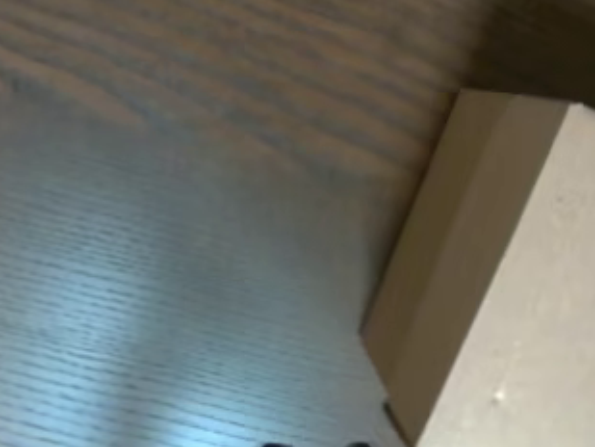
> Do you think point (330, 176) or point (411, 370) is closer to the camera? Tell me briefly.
Point (411, 370).
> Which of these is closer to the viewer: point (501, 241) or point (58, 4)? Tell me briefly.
Point (501, 241).
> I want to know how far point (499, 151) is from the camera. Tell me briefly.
Point (499, 151) sits about 23.8 cm away.
